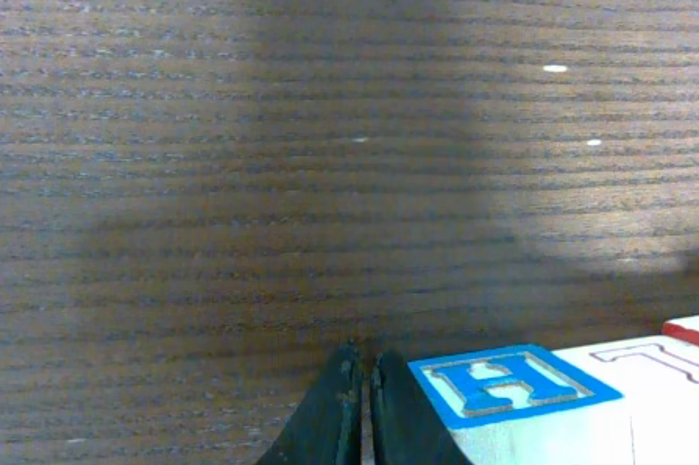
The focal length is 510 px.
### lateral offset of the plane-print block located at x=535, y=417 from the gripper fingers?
0.027 meters to the right

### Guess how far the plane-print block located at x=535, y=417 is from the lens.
0.075 meters

